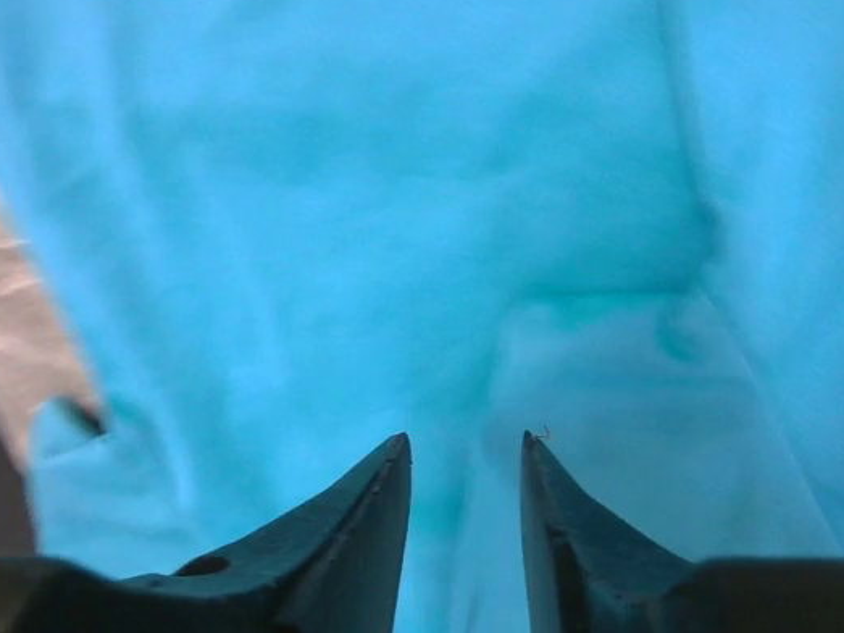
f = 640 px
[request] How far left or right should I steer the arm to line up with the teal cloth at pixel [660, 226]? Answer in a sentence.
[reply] I need to move sideways to line up with the teal cloth at pixel [660, 226], and the move is 49mm to the right.
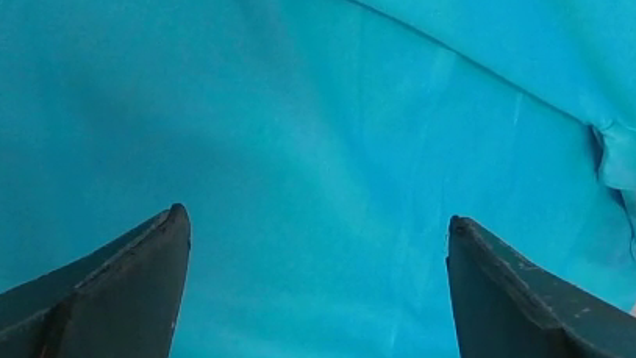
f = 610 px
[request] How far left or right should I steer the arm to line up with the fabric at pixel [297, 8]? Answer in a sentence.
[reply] I need to move sideways to line up with the fabric at pixel [297, 8], and the move is 14mm to the left.
